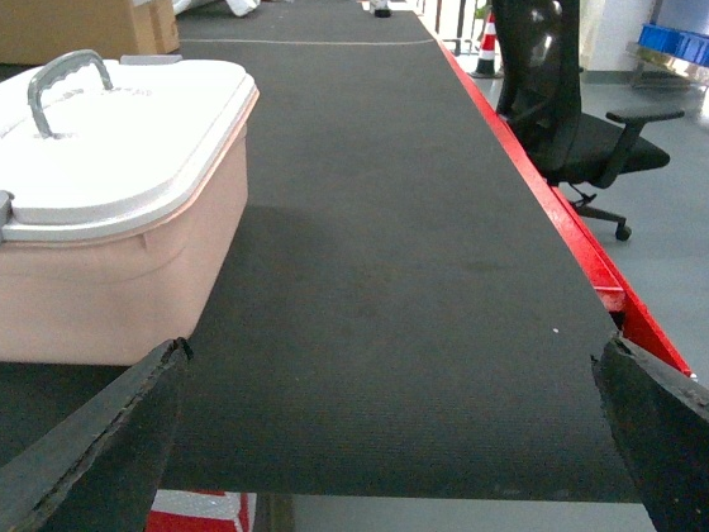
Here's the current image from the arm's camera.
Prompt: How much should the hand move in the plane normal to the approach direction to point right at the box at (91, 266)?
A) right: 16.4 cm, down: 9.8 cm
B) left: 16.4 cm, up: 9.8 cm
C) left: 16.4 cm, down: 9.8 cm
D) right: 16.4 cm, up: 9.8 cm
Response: C

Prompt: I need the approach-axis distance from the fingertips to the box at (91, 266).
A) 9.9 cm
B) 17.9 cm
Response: B

